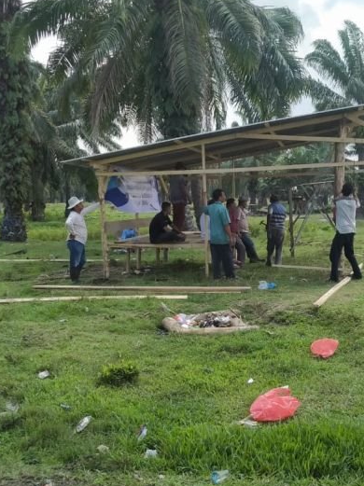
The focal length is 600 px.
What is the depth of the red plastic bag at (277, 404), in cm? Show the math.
Endpoints: (250, 418), (297, 397)
True size ≈ 41.3 cm
Size in the image = sqrt((297 - 250)^2 + (418 - 397)^2) = 51 px
Depth = focal length * true size / size in the image = 600 * 41.3 / 51 = 485.9 cm
